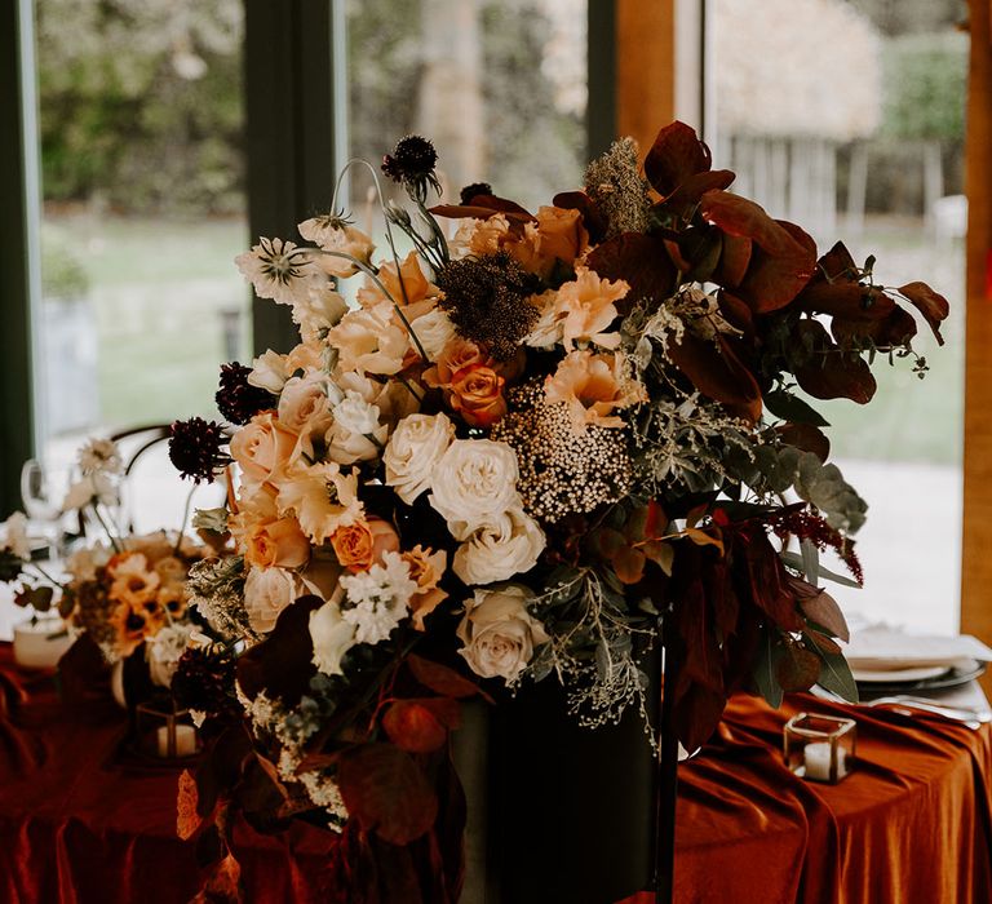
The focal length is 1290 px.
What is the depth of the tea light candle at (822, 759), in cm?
152.2
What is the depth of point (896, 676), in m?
1.806
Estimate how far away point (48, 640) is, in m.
1.918
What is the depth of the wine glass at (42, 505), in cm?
273.6
